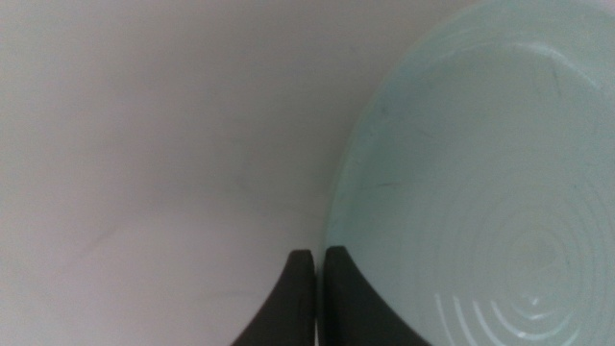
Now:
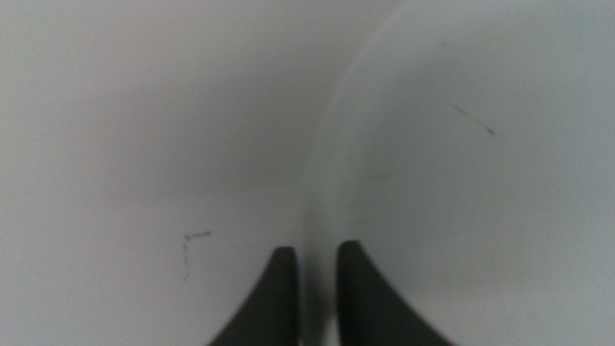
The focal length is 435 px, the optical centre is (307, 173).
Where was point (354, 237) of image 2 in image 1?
moved
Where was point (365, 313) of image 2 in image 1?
on the gripper
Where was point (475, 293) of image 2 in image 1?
out of view
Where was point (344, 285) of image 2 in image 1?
on the gripper
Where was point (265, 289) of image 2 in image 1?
on the gripper
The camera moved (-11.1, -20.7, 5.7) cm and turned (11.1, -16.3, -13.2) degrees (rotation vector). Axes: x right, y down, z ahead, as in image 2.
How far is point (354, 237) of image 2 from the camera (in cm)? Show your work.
In image 1: it moved, so can't triangulate
Depth by eye ≈ 12.9 cm
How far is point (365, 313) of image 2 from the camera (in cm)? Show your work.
In image 1: it moves with the camera, so can't triangulate
Depth by eye ≈ 8.4 cm
